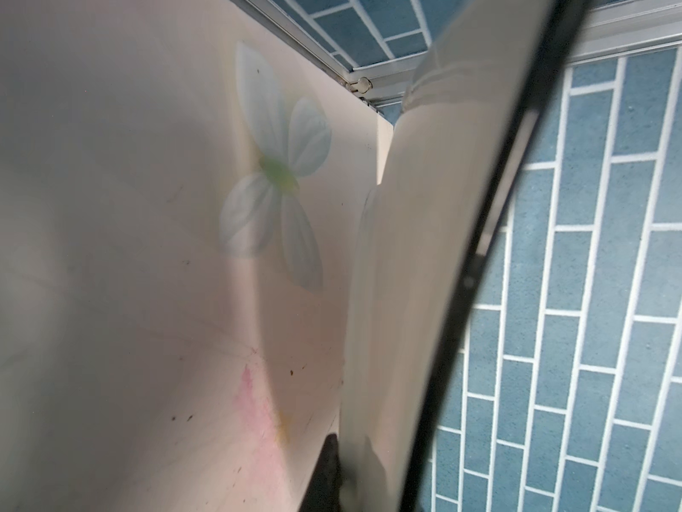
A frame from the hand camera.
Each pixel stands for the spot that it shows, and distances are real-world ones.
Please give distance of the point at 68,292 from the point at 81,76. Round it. Looks like 5 centimetres.
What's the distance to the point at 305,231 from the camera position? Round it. That's 17 centimetres.
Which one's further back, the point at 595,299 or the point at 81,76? The point at 595,299 is farther.
